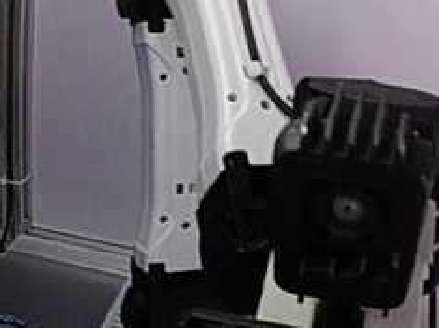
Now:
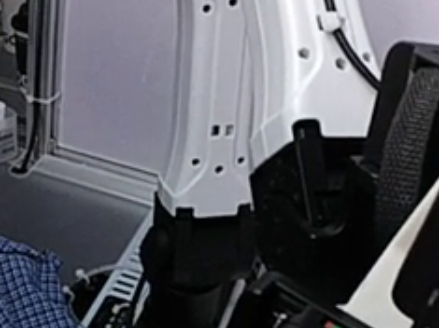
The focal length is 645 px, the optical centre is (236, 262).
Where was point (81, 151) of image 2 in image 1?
[55, 229]
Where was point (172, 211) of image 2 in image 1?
[145, 268]
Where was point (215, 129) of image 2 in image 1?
[179, 187]
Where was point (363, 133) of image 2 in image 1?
hidden
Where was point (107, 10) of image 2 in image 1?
[72, 91]
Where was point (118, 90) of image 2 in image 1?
[87, 168]
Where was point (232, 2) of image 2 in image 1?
[184, 70]
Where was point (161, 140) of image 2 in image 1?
[131, 213]
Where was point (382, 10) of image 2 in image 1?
[329, 72]
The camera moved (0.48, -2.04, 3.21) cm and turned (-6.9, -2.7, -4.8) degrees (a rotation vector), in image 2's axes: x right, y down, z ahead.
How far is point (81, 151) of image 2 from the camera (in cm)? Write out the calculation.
In image 1: (55, 229)
Lens distortion: too large to triangulate
Estimated depth ~ 77.0 cm
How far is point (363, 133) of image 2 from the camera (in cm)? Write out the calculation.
In image 1: hidden, so can't triangulate
Estimated depth ~ 29.6 cm
